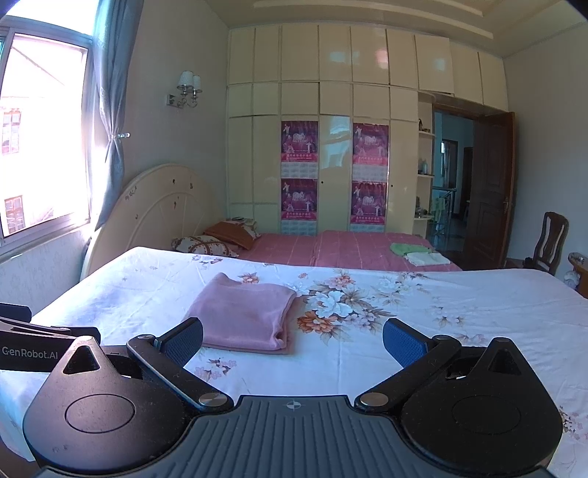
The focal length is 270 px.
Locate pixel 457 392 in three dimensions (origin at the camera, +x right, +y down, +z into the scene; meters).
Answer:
(0.041, 0.035, 0.053)

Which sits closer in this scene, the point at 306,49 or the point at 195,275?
the point at 195,275

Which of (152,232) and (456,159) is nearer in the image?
(152,232)

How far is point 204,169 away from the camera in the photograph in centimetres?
227.7

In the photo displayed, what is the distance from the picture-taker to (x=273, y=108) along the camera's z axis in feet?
8.352

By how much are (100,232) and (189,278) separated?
62.8cm

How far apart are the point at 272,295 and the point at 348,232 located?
1.774m

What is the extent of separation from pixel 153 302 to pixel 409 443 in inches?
29.75

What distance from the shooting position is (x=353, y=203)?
9.167 ft

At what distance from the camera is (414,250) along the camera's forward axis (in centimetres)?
181.7

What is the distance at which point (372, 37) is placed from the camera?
2.181 metres

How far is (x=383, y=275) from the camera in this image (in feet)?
2.865

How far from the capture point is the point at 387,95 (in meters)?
2.398

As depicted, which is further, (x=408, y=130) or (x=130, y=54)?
(x=408, y=130)

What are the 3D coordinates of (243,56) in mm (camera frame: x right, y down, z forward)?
(-535, -2091, 2351)

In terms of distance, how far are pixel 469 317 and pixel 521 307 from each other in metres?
0.218

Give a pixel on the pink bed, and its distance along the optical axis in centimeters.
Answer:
[352, 250], 188.6 centimeters

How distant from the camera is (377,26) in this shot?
212.1 centimetres
